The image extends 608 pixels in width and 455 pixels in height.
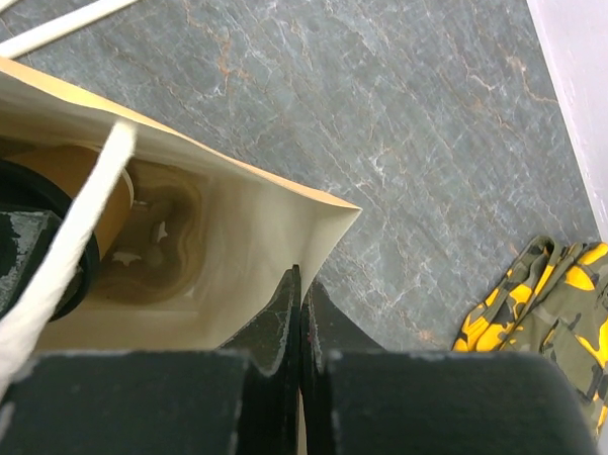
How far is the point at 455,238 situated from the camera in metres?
0.475

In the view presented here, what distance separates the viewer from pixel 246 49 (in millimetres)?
365

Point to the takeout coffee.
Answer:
[76, 181]

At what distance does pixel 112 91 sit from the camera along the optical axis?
32.6 cm

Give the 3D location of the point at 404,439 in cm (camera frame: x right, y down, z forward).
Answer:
(0.7, 1.6, 2.9)

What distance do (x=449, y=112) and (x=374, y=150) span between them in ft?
0.374

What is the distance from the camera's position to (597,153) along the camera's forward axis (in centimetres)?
53.6

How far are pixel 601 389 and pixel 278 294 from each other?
2.055 feet

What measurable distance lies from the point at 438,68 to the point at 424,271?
0.772 feet

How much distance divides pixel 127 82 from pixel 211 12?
0.099m

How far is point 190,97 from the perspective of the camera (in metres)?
0.349

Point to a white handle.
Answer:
(76, 233)

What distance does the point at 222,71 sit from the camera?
358 millimetres

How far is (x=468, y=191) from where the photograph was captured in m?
0.478

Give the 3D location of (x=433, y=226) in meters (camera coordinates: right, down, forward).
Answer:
(0.151, -0.001, 0.460)

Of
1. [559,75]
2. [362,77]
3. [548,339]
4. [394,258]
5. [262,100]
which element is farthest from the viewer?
[559,75]

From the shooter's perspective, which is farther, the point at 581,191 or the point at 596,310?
the point at 581,191

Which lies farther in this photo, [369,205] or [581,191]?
[581,191]

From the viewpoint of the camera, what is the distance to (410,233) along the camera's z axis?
0.448 meters
